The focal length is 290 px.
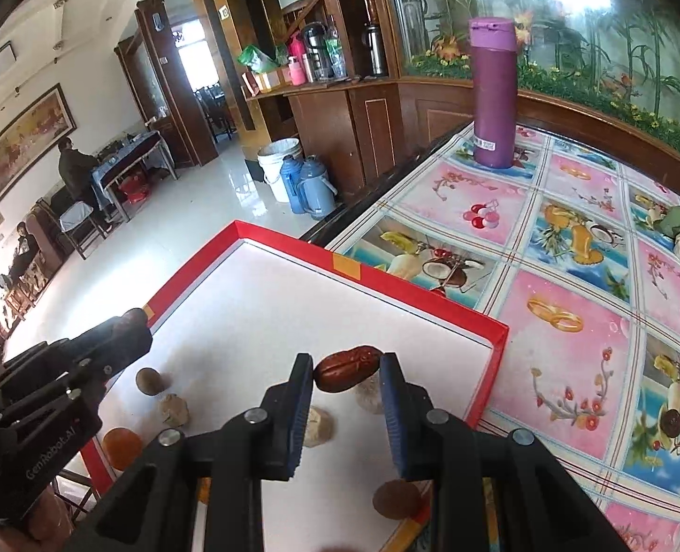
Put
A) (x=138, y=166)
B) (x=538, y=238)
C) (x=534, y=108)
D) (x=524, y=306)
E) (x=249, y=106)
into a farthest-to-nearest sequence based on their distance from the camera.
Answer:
(x=138, y=166) → (x=249, y=106) → (x=534, y=108) → (x=538, y=238) → (x=524, y=306)

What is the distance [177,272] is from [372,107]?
130.1cm

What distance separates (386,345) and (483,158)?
1.037ft

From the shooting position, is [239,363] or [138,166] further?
[138,166]

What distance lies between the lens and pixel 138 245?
209.7cm

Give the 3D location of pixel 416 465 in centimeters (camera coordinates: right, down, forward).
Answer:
(1.9, 4.8, 6.0)

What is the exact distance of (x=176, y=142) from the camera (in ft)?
9.924

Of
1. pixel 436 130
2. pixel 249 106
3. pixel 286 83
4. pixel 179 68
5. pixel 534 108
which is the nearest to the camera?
pixel 534 108

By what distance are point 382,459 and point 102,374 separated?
0.514 ft

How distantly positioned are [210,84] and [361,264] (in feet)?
15.168

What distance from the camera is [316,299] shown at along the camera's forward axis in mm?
225

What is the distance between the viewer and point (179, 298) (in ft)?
0.798

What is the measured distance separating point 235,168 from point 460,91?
236.5 centimetres

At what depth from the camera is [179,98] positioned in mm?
2515

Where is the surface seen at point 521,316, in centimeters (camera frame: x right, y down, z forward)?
(13.9, 2.9, 18.9)

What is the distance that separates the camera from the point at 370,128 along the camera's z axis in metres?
1.296

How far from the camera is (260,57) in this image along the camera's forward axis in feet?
4.360

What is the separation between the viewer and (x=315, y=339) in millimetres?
201

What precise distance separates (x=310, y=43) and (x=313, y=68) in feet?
0.567

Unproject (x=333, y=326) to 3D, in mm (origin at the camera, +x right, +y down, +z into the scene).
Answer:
(-4, 36, 206)

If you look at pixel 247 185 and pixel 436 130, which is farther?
pixel 247 185

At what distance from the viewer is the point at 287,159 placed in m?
1.547

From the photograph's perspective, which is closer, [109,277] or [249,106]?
[249,106]
